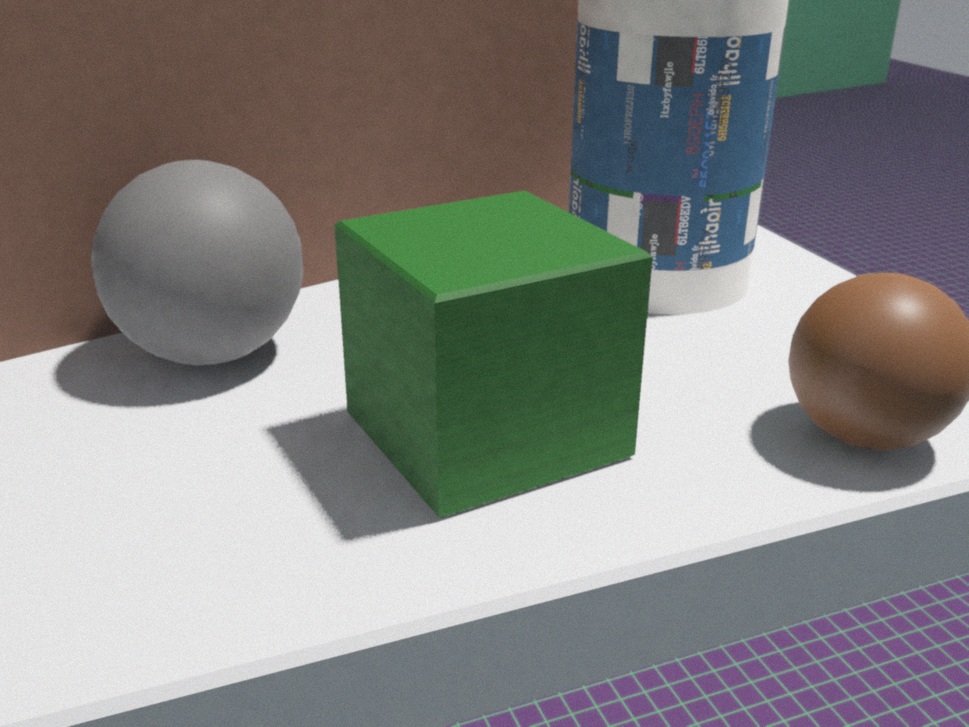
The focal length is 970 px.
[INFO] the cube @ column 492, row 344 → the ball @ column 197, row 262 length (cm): 8.9
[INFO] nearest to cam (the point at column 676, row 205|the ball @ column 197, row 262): ball @ column 197, row 262
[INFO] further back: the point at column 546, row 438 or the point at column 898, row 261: point at column 898, row 261
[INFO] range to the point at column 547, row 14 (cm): 34.9
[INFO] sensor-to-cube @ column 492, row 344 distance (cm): 20.1
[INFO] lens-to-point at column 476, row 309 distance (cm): 19.5
